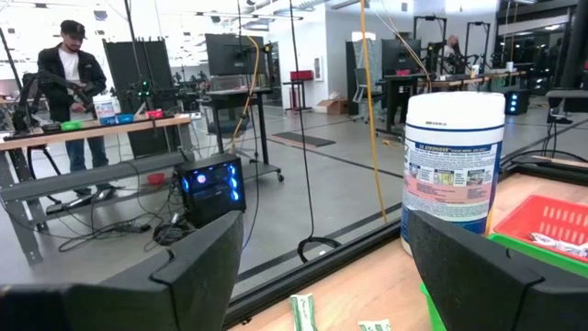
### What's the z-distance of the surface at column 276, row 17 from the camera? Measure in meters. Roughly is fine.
4.59 m

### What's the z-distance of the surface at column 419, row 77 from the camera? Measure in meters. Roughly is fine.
3.47 m

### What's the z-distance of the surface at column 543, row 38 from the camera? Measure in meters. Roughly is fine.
4.04 m

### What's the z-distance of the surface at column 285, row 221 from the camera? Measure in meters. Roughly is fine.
2.01 m

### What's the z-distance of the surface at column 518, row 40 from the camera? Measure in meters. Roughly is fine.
4.18 m

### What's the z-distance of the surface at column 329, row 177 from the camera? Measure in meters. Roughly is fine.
2.65 m

